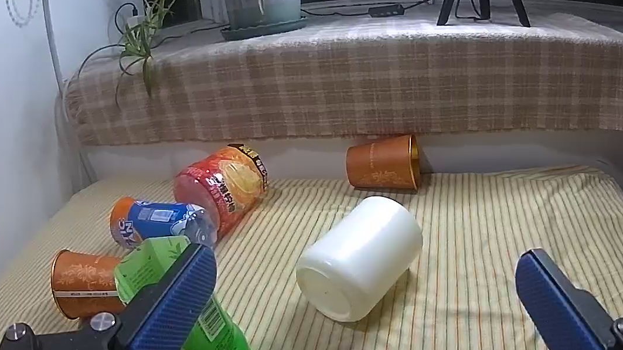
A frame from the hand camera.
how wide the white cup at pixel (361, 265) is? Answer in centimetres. 7.0 centimetres
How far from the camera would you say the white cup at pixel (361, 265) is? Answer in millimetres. 258 millimetres
